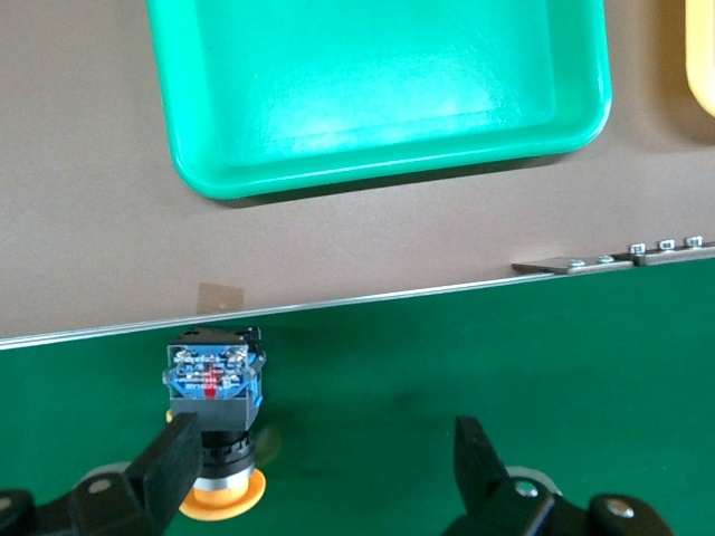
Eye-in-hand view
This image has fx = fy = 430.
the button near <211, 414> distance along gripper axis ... 6 mm
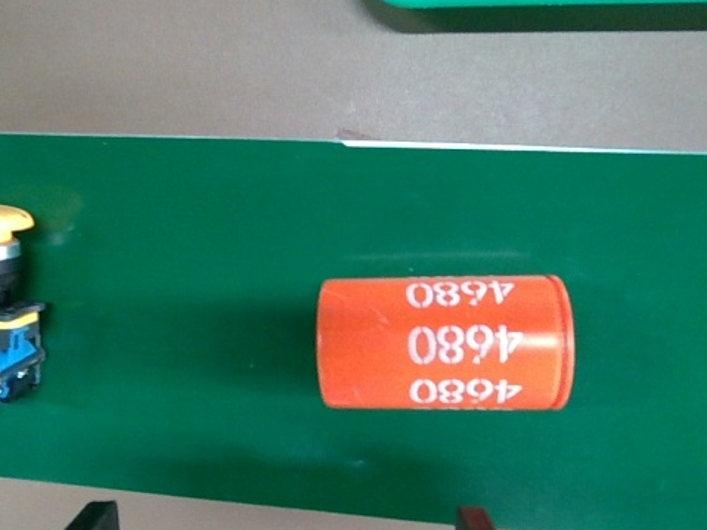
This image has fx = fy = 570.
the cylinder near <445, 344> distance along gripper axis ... 14 mm
